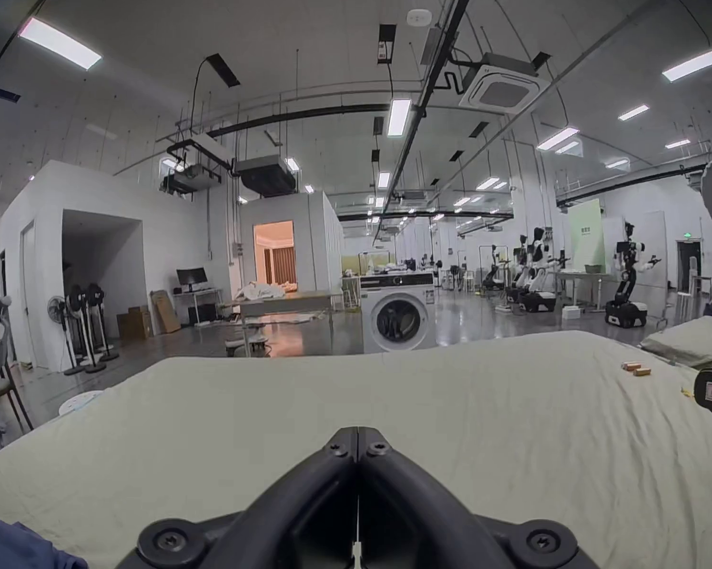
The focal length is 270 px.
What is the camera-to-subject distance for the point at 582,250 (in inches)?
165.72

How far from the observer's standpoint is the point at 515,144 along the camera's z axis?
6.023 metres

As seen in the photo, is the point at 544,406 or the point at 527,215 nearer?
the point at 544,406

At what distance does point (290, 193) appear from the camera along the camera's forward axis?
22.952 feet

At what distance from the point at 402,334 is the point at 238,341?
2.008 metres

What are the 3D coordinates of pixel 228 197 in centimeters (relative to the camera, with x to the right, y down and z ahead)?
(-328.0, -232.6, 633.7)

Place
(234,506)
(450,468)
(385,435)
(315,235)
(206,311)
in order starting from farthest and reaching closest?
1. (315,235)
2. (206,311)
3. (385,435)
4. (450,468)
5. (234,506)

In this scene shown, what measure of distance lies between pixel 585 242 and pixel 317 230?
631.3 centimetres

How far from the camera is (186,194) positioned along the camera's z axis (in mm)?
6080

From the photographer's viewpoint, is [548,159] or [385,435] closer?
[385,435]

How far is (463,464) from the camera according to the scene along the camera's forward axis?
0.356 meters

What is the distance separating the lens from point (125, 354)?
3.139m

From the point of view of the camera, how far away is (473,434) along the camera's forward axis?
437mm

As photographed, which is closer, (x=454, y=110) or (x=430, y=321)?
(x=430, y=321)

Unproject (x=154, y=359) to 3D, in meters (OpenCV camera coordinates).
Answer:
(-2.720, 0.936, 2.883)

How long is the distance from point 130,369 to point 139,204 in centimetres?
355.8

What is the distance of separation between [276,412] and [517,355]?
0.809m

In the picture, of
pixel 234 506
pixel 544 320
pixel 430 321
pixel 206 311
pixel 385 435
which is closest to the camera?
pixel 234 506

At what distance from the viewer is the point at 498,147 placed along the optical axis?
23.241 feet

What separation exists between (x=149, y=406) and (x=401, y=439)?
27.27 inches

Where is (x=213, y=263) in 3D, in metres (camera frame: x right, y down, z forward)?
(-3.622, -0.599, 6.282)

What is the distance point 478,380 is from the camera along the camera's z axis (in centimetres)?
68.0

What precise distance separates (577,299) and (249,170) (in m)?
7.927
